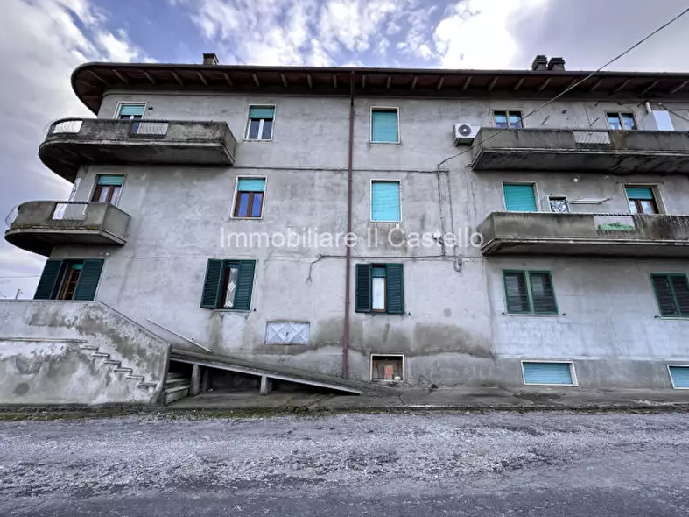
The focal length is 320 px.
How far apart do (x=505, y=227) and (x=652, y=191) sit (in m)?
6.40

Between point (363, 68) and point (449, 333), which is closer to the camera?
point (449, 333)

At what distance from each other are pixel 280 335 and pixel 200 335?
2.44 metres

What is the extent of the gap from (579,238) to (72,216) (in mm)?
15793

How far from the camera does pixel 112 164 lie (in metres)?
11.5

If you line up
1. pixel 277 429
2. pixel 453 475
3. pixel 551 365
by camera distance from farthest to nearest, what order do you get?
pixel 551 365, pixel 277 429, pixel 453 475

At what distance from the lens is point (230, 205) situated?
1105cm

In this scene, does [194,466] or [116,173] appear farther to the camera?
[116,173]

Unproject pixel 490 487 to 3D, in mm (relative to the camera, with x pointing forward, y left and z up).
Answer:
(3285, -1491, -2326)

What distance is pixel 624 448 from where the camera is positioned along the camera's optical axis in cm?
446

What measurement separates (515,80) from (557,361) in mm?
10019

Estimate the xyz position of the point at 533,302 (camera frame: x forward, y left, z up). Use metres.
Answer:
(9.90, -5.96, -1.38)

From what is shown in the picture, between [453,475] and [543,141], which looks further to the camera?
[543,141]

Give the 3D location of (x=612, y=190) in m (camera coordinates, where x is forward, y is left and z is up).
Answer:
(10.90, -9.46, 2.41)

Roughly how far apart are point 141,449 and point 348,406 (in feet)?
13.1

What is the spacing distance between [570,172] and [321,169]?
8.93 metres

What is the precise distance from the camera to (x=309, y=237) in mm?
10713

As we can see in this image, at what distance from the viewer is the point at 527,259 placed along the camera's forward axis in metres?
10.3

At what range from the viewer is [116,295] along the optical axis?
10.2 metres

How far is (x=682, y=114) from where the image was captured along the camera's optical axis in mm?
11669

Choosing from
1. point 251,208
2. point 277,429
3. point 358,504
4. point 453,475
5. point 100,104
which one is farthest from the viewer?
point 100,104

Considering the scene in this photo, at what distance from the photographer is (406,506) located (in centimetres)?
296

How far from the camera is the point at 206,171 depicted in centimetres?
1139
